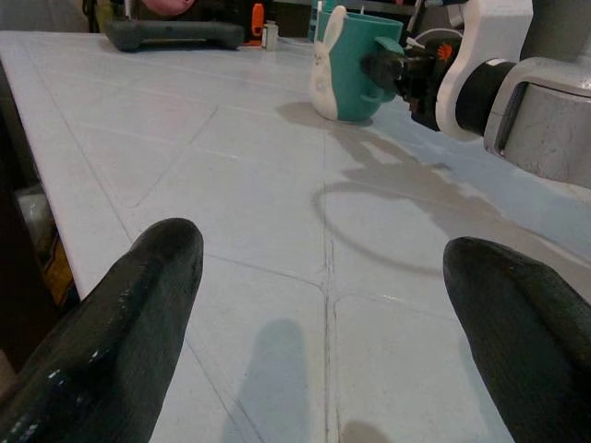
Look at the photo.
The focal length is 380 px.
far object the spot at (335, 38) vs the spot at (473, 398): spot at (335, 38)
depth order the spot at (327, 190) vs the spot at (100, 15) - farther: spot at (100, 15)
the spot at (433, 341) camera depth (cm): 16.6
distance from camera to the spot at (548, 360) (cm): 6.3
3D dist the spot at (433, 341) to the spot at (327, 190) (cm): 13.0
